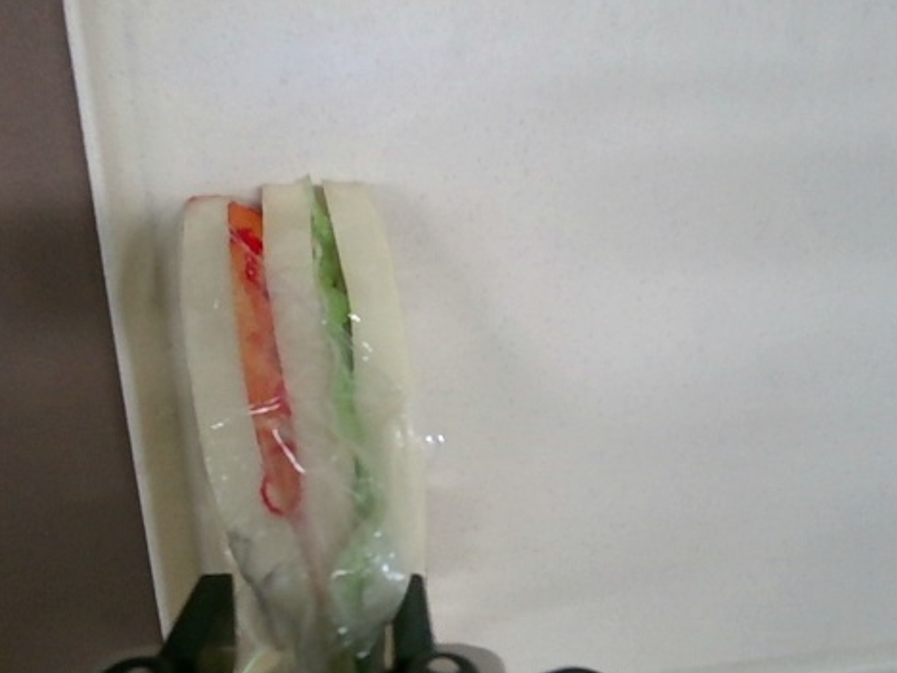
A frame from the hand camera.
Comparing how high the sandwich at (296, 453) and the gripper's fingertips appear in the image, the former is higher.
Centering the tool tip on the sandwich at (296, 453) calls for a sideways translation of 9 millimeters to the left.
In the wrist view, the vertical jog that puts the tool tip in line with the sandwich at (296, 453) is 39 millimeters up.
